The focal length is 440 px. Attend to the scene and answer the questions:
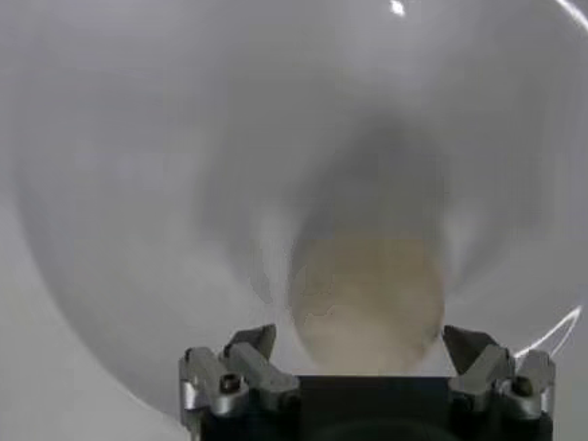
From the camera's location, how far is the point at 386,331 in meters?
0.22

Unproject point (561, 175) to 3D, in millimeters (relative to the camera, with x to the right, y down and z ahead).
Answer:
(153, -26, 237)

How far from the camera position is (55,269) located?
238 mm

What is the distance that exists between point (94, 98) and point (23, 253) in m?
0.09

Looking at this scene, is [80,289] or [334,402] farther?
[80,289]

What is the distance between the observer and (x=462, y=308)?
0.810 feet

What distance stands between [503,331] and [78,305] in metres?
0.24

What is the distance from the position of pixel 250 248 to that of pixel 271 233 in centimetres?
1.4

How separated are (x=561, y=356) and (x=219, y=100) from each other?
249 mm

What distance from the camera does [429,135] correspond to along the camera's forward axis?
23.9 cm

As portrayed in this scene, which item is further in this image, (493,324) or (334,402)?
(493,324)

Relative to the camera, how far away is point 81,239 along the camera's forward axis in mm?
237

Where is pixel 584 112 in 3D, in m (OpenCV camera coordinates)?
(0.162, -0.060, 0.230)

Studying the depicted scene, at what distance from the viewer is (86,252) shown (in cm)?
23.7

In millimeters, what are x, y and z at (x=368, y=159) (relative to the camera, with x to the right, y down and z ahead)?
(41, -34, 240)

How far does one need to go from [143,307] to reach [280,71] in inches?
5.69

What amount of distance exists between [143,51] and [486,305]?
23.2 cm

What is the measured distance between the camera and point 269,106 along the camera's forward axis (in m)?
0.24

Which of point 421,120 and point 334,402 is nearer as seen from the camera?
point 334,402

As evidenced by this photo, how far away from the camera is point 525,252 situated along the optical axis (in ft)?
0.80

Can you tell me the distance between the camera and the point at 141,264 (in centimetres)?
24.2
